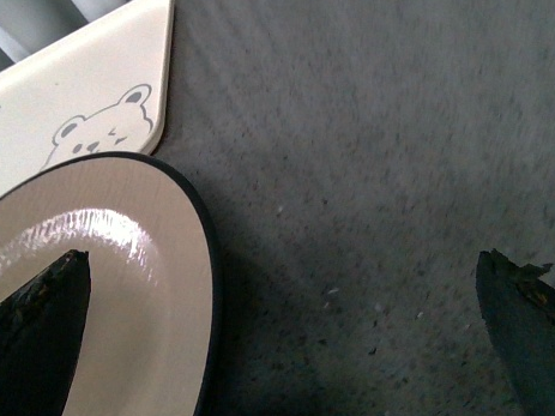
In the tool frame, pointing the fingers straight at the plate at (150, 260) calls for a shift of 1.9 inches left and 3.5 inches down.
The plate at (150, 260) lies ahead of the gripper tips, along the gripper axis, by 4.0 inches.
